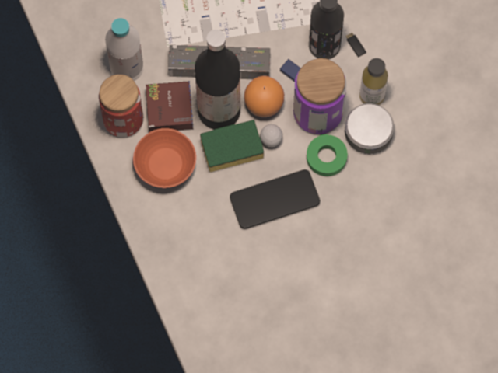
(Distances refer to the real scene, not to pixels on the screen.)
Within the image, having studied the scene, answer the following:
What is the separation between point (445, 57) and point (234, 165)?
42.8 cm

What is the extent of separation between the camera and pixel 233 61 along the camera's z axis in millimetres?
2913

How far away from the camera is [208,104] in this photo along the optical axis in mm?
3000

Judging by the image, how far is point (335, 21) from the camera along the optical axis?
3019mm

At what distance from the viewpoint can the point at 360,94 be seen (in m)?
3.101

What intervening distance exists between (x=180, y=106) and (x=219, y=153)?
0.112 meters

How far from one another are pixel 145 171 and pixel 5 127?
3.361 ft

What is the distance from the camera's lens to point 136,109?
3.009 meters

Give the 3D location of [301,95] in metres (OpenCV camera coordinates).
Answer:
(0.088, -0.154, 2.980)

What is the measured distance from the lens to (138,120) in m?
3.058

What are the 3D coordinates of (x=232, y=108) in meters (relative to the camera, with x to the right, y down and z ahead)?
(-0.029, -0.134, 3.028)

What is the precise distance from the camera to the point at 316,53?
313.0 cm

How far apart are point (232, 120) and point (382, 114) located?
10.26 inches

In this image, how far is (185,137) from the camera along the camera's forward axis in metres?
3.061
